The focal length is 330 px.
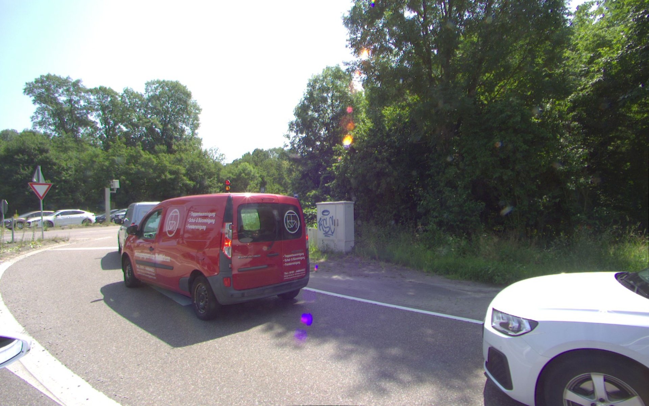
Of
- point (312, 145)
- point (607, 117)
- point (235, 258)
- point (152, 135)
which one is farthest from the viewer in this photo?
point (152, 135)

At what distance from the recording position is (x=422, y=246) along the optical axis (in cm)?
993

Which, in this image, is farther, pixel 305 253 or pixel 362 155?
pixel 362 155

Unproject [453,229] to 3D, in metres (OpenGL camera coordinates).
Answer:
(4.15, -0.65, -10.71)

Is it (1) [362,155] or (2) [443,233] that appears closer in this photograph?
(2) [443,233]

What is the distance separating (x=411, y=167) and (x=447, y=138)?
167cm

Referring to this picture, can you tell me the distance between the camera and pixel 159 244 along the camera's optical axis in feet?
18.5

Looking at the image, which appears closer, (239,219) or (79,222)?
(239,219)

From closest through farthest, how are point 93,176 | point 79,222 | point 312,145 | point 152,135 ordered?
point 312,145 < point 79,222 < point 93,176 < point 152,135

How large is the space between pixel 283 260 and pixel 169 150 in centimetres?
6201

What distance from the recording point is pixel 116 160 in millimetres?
46581

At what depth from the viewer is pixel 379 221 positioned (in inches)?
519

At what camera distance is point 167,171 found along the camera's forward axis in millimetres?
49559

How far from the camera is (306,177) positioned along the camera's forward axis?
64.8 ft

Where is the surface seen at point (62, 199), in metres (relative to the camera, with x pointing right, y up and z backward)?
(-35.11, 1.25, -44.32)

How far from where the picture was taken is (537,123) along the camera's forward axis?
10.6m

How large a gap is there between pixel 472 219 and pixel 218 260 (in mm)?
8682

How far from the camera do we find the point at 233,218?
455 centimetres

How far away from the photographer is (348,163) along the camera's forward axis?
13.9 m

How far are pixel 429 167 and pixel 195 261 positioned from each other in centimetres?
1099

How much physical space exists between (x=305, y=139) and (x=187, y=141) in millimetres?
52184

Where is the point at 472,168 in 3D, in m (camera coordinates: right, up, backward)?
(4.65, 1.22, -10.45)

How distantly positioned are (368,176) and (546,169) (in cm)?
571
